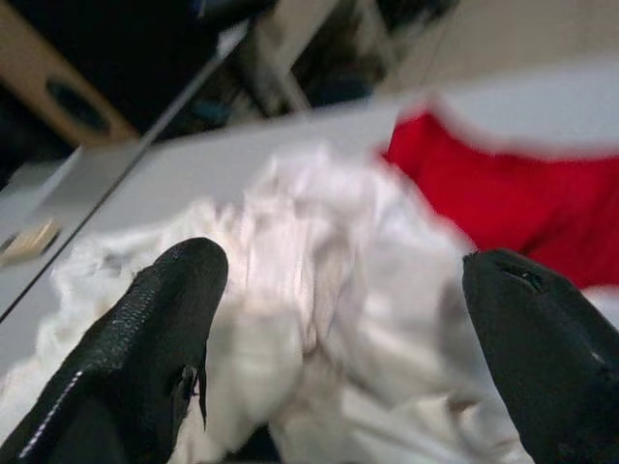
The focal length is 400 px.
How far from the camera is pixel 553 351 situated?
0.066 metres

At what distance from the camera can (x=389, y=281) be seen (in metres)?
0.137

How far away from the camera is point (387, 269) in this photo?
5.48 inches

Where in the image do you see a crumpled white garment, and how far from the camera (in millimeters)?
(319, 318), 145 millimeters

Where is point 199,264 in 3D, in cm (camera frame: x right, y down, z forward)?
(-2.4, 0.6, 8.4)

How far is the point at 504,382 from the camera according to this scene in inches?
3.24

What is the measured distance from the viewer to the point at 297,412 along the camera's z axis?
0.147 m

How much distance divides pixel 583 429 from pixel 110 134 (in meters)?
0.876

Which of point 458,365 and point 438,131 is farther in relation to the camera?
point 438,131

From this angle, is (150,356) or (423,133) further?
(423,133)

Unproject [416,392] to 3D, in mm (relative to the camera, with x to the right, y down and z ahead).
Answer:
(33, 51, 128)

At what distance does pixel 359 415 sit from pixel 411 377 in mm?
25

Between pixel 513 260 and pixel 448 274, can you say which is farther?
pixel 448 274

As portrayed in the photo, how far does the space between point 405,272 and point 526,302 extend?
0.206 feet

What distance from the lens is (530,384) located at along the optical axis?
0.073m

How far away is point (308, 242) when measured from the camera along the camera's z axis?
0.156 meters

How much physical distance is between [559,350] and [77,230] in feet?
2.120

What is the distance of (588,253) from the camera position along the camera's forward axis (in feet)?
0.554
